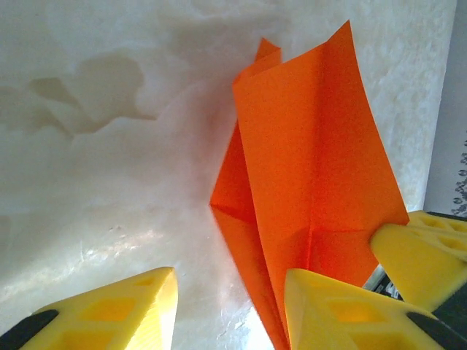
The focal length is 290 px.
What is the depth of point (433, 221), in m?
0.15
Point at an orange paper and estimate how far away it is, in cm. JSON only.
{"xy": [305, 189], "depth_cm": 14.8}
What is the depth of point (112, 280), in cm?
12.4
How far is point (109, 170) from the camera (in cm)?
11.4
